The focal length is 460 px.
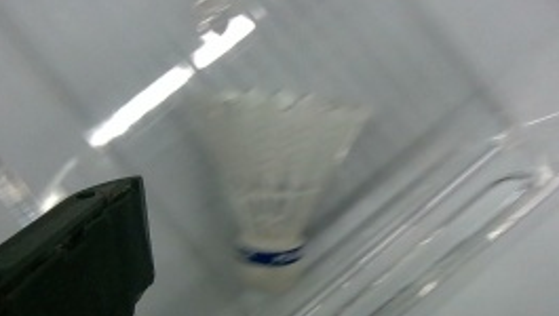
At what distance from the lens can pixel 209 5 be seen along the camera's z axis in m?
0.21

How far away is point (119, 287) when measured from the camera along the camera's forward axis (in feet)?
0.27

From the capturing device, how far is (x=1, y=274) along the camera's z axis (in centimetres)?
6.3

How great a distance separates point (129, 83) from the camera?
0.693 feet

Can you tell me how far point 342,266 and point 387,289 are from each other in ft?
0.07

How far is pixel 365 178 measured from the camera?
0.20m

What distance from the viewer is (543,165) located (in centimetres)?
19.7

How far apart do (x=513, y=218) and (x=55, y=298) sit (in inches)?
7.45

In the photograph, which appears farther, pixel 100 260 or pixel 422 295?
pixel 422 295

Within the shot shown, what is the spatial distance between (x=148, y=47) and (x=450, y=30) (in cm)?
13.5

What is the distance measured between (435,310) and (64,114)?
0.610ft

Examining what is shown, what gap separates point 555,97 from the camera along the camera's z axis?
198 millimetres

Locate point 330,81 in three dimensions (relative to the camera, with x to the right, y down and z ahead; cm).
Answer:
(2.3, -3.4, 20.4)

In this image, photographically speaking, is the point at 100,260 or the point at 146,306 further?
the point at 146,306

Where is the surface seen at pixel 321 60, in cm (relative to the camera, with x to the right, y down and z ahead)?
(1.9, -4.3, 20.5)

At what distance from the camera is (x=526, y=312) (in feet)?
0.64
